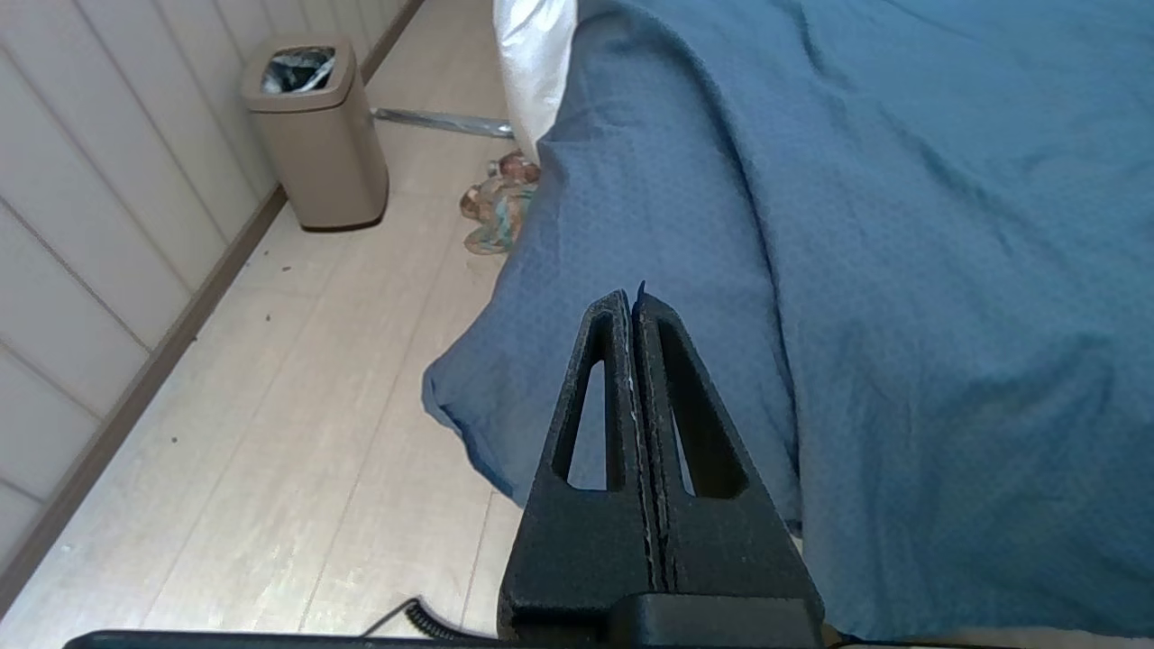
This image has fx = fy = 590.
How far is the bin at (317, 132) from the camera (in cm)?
110.4
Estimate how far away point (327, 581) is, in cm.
82.8
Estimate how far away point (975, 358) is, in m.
0.325
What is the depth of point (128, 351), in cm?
98.3
